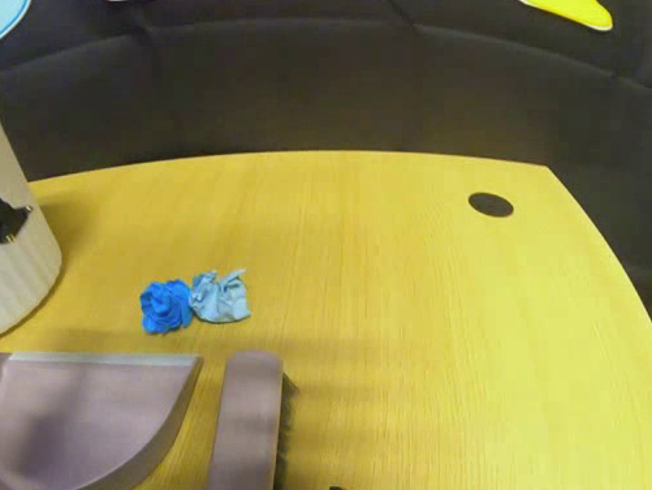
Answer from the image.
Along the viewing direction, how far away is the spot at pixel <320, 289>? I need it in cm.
35.7 centimetres

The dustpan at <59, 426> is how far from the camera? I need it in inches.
8.8 inches

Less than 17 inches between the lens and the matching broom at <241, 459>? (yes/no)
yes

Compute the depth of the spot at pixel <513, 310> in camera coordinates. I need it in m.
0.339 metres

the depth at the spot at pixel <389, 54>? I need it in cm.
46.5 centimetres

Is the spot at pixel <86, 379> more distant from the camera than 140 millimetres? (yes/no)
yes

